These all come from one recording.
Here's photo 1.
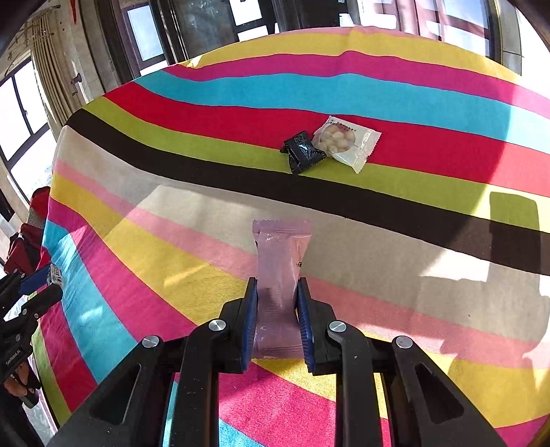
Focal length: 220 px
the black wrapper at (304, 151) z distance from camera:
23cm
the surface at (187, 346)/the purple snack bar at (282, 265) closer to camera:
The surface at (187, 346)
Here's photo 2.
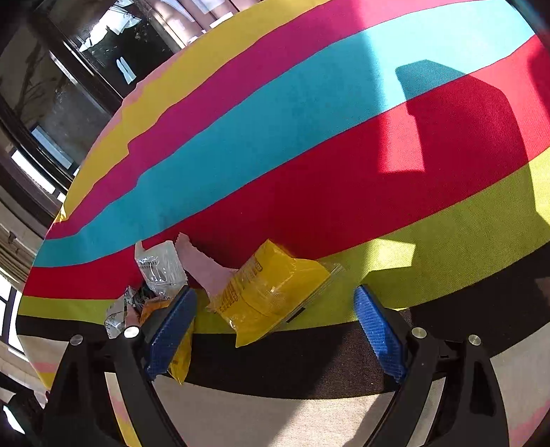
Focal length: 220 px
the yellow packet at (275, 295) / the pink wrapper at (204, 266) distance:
7cm
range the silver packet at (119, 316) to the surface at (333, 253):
25cm
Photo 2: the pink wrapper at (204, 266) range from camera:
16cm
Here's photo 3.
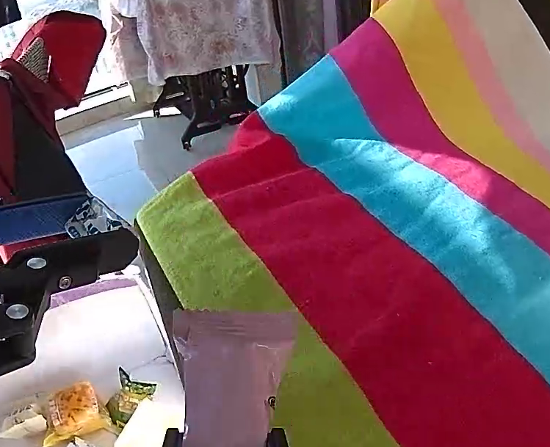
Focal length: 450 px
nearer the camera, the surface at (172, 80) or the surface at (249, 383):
The surface at (249, 383)
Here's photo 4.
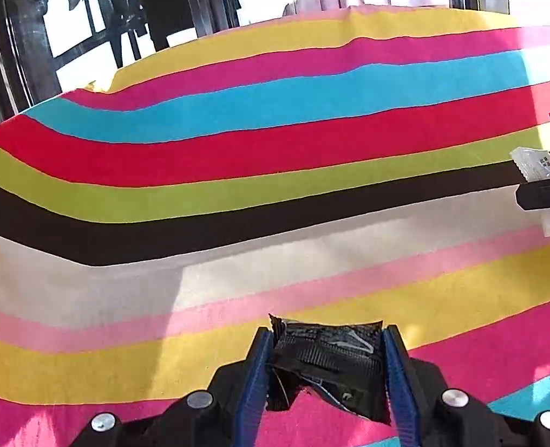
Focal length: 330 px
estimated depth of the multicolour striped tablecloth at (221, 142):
35cm
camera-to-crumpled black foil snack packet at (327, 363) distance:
10cm
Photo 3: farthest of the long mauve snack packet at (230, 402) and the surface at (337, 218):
The surface at (337, 218)
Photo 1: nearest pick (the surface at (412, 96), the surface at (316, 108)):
The surface at (412, 96)
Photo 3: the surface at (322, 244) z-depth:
22cm
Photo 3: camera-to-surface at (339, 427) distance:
14cm
